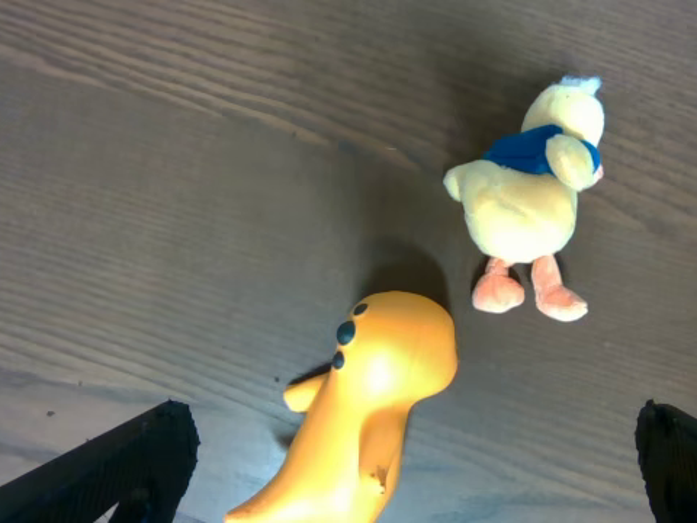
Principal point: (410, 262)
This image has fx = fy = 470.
Give the vector from the gripper fingertips to the fuzzy cloth duck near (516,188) in mm, in the camera frame with x right, y down, z forward.
(57, -73, 159)
What are the coordinates, in mm, of the orange toy in a camera-centered frame with axes x right, y down, z forward?
(-38, 105, 221)
